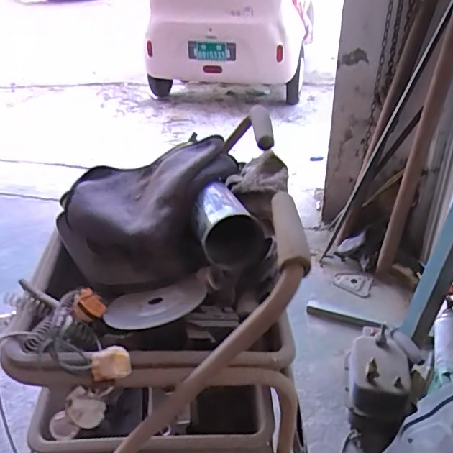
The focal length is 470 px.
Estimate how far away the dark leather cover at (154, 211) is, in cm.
55.3
